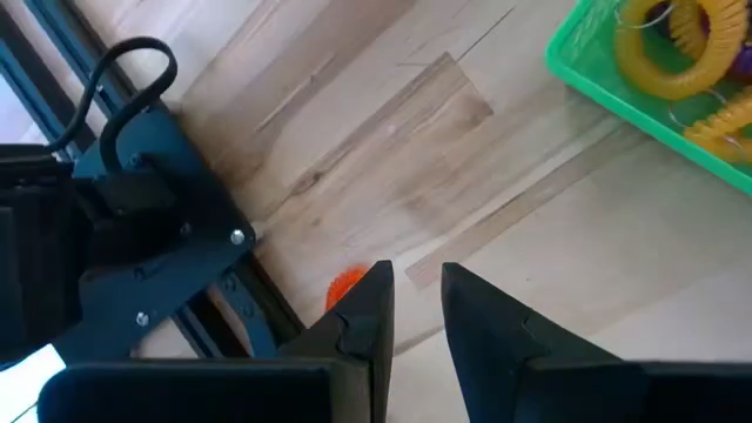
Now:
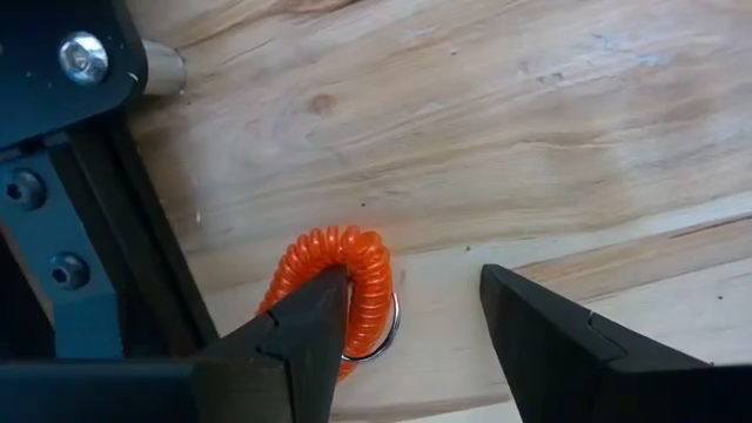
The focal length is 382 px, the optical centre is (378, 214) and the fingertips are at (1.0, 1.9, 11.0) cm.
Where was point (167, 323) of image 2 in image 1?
[285, 326]
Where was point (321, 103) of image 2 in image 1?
[317, 222]
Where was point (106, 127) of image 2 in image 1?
[246, 256]
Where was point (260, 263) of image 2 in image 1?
[316, 294]
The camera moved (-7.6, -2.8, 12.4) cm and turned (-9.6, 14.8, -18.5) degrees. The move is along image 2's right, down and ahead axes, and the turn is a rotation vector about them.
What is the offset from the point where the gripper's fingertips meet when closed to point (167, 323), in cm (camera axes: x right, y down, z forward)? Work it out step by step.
In image 1: (285, 326)
Lens distortion: small
With the camera's turn undone = (285, 326) rotated by (9.6, -14.8, 18.5) degrees = (153, 214)
Parallax in y = 214 − 323 = -109 px
Pixels from centre = 214 − 214 = 0 px
Depth = (focal length × move down − pixels from centre × move ahead) / parallax = (382 × (-2.8) − 0 × 12.4) / (-109) = (-1069.6 − 0) / (-109) = -1069.6 / (-109) = 9.8 cm
Right of the camera = (x − centre x) × depth / focal length = (167 − 378) × 9.8 / 382 = -5.4 cm
Down from the camera = (y − centre y) × depth / focal length = (323 − 214) × 9.8 / 382 = 2.8 cm
Offset = (right, down, depth) − fingertips = (-5.4, 2.8, 9.8) − (1.0, 1.9, 11.0) = (-6.4, 0.9, -1.2) cm
Between the fingers? no
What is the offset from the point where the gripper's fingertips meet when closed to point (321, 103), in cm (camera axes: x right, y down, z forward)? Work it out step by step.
In image 1: (317, 222)
Lens distortion: small
With the camera's turn undone = (317, 222) rotated by (9.6, -14.8, 18.5) degrees = (220, 118)
Parallax in x = 220 − 321 = -101 px
Pixels from centre = 220 − 378 = -158 px
Depth = (focal length × move right − pixels from centre × move ahead) / parallax = (382 × (-7.6) − (-158) × 12.4) / (-101) = (-2903.2 − (-1959.2)) / (-101) = -944 / (-101) = 9.3 cm
Right of the camera = (x − centre x) × depth / focal length = (321 − 378) × 9.3 / 382 = -1.4 cm
Down from the camera = (y − centre y) × depth / focal length = (103 − 214) × 9.3 / 382 = -2.7 cm
Offset = (right, down, depth) − fingertips = (-1.4, -2.7, 9.3) − (1.0, 1.9, 11.0) = (-2.4, -4.6, -1.7) cm
Between the fingers? no
